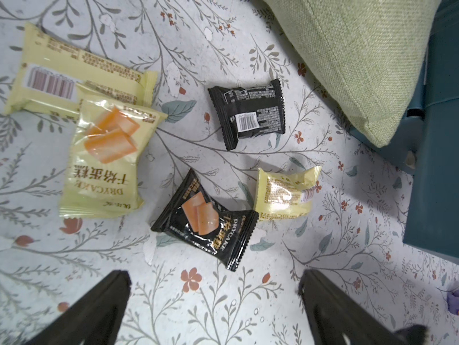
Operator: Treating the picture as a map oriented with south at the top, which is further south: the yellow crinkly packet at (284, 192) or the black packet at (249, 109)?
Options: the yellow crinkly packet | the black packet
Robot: the black packet
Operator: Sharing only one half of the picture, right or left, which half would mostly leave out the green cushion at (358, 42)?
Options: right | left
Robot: left
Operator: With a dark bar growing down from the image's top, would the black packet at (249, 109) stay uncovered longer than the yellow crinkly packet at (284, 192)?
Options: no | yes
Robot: no
